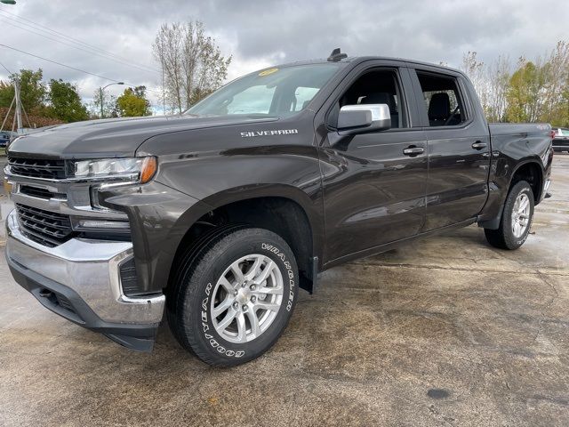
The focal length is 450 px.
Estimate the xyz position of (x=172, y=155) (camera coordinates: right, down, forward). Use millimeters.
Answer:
(-543, -283, 2170)

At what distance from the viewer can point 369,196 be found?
3.07m

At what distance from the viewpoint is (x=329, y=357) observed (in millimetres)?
2693

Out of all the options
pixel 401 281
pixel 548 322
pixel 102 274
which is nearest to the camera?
pixel 102 274

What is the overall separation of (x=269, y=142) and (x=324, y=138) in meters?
0.43

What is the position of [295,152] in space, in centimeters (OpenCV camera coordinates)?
(7, -36, 263)

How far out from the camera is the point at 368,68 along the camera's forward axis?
3.26 m

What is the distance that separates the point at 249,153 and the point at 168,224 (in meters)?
0.60

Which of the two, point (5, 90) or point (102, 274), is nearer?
point (102, 274)

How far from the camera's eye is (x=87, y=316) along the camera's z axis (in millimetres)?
2162

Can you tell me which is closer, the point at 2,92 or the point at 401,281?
the point at 401,281

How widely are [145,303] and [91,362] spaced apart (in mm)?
831

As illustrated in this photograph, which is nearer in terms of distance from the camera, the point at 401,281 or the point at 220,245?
the point at 220,245

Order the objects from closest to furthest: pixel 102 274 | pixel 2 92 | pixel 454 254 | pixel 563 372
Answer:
pixel 102 274 → pixel 563 372 → pixel 454 254 → pixel 2 92

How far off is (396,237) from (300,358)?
1291mm

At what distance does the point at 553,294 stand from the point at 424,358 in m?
1.75

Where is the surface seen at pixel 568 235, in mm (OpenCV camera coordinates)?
(3758, 288, 5898)

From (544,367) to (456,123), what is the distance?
7.81 ft

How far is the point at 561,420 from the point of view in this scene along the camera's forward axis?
83.6 inches

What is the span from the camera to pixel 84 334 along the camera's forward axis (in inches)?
118

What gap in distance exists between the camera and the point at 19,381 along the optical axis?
246cm

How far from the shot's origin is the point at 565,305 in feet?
11.4

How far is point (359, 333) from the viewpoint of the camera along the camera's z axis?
3.00 metres
